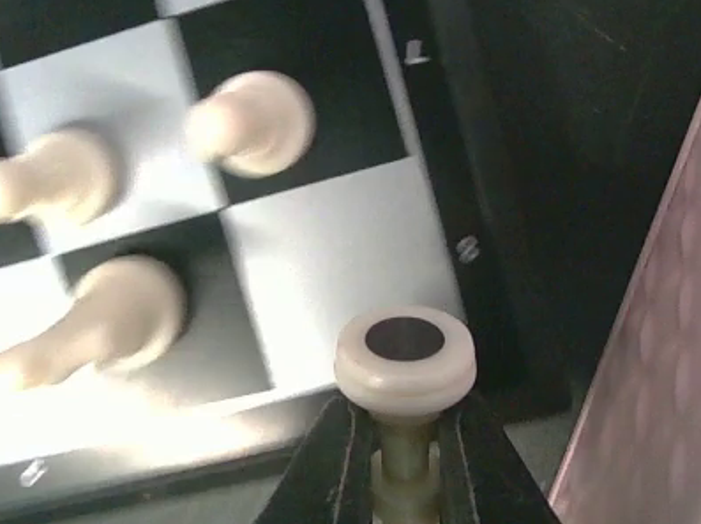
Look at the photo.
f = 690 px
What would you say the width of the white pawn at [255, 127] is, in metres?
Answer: 0.015 metres
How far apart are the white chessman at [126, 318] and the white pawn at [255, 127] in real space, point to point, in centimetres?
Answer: 3.5 centimetres
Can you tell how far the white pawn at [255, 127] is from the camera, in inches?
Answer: 3.6 inches
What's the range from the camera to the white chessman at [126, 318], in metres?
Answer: 0.101 metres
